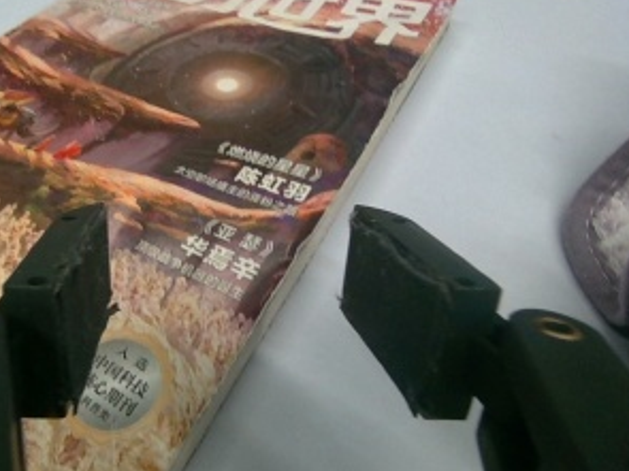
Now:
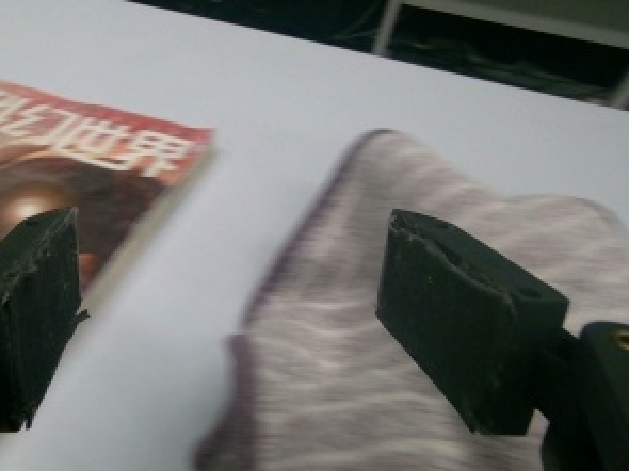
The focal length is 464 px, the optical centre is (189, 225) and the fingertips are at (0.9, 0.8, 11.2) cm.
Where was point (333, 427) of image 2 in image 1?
out of view
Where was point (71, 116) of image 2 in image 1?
out of view
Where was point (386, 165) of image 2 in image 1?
out of view
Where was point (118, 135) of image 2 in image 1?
out of view
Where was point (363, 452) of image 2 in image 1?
out of view
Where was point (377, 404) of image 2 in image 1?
out of view
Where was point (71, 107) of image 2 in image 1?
out of view
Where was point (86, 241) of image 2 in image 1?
[317, 120]
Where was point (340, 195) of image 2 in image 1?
out of view
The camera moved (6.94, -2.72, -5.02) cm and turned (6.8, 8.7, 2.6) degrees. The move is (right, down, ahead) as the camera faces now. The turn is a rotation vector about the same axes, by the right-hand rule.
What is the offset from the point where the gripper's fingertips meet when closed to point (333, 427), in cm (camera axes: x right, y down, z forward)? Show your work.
Same point in image 1: out of view, so can't triangulate
Depth by eye ≈ 16.5 cm
Right of the camera = (x - centre x) · depth / focal length = (333 - 189) · 16.5 / 464 = 5.1 cm
Down from the camera = (y - centre y) · depth / focal length = (427 - 225) · 16.5 / 464 = 7.2 cm
Offset = (right, down, depth) - fingertips = (5.1, 7.2, 16.5) - (0.9, 0.8, 11.2) = (4.2, 6.4, 5.3) cm
Would the fingertips close on that exact spot? no
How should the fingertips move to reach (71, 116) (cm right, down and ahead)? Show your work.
Same point in image 1: out of view, so can't triangulate
Depth by eye ≈ 31.0 cm
Right of the camera = (x - centre x) · depth / focal length = (71 - 189) · 31.0 / 464 = -7.9 cm
Down from the camera = (y - centre y) · depth / focal length = (116 - 225) · 31.0 / 464 = -7.3 cm
Offset = (right, down, depth) - fingertips = (-7.9, -7.3, 31.0) - (0.9, 0.8, 11.2) = (-8.8, -8.1, 19.8) cm
Would the fingertips close on that exact spot? no
